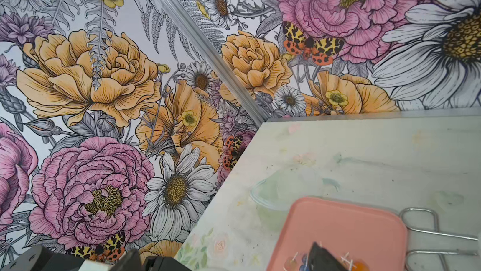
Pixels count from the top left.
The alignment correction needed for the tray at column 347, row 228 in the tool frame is 23.4 cm to the right and 22.4 cm down.
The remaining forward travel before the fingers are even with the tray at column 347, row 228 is 21.7 cm.
